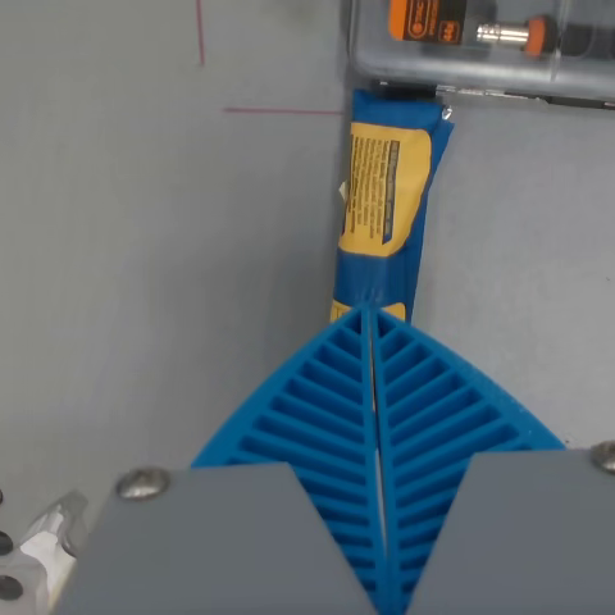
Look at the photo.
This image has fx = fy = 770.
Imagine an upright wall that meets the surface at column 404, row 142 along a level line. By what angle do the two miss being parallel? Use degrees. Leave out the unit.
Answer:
78
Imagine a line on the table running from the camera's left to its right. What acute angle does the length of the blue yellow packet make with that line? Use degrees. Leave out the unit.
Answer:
85
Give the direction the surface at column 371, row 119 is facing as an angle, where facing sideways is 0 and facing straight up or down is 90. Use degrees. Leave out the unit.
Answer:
53
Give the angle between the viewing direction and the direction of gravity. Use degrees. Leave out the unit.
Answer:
26
